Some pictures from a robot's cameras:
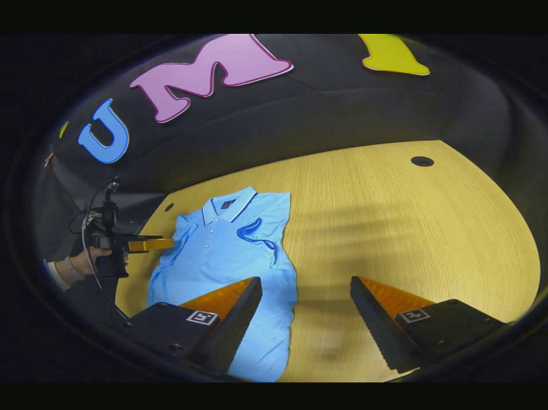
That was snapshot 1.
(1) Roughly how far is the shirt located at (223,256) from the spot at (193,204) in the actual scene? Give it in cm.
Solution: Roughly 29.9 cm in a straight line.
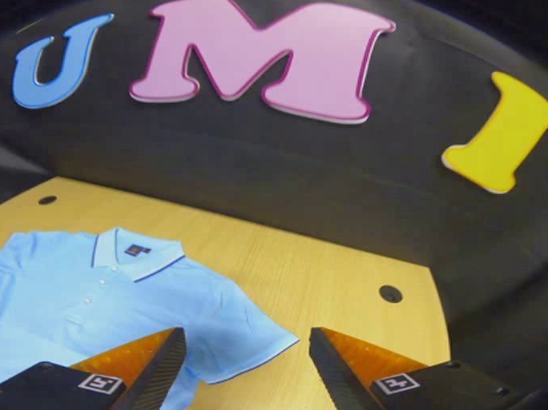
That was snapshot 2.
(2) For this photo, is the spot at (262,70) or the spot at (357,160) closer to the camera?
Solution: Should be the spot at (262,70).
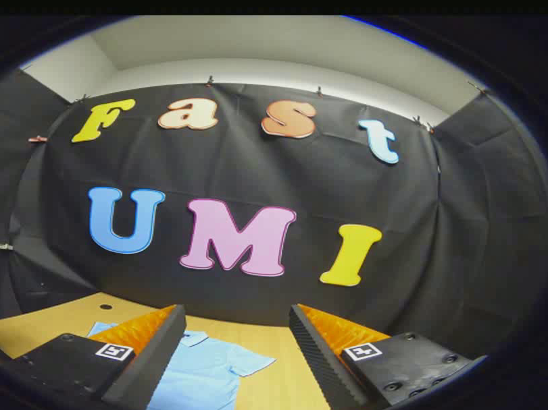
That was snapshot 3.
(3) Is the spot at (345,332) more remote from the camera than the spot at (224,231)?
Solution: No.
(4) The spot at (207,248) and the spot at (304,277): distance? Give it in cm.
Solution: My estimate is 37.3 cm.
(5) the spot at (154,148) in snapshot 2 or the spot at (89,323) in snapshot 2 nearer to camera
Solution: The spot at (89,323) in snapshot 2.
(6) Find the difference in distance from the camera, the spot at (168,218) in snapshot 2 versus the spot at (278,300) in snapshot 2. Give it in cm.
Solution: About 11.5 cm further away.
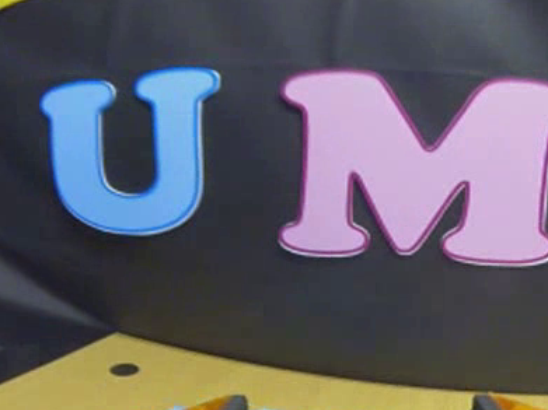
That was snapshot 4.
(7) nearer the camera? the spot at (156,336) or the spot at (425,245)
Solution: Closer: the spot at (425,245)
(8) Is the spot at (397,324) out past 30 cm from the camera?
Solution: Yes.
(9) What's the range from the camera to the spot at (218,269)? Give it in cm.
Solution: Approximately 63.3 cm.
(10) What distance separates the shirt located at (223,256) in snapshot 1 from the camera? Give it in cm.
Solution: Close to 29.1 cm.
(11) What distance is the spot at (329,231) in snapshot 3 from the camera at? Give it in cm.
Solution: 71.6 cm.
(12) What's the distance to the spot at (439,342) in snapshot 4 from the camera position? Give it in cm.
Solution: 54.5 cm or so.
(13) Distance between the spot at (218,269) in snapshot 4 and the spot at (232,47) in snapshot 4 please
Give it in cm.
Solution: Approximately 36.1 cm.
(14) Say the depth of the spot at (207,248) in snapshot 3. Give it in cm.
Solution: 66.1 cm, roughly.
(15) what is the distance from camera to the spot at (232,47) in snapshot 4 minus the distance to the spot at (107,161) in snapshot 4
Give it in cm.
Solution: -12.2 cm, approximately.
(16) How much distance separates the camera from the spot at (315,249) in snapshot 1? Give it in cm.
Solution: 24.1 cm from the camera.
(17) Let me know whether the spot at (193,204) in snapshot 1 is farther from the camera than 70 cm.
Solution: No.
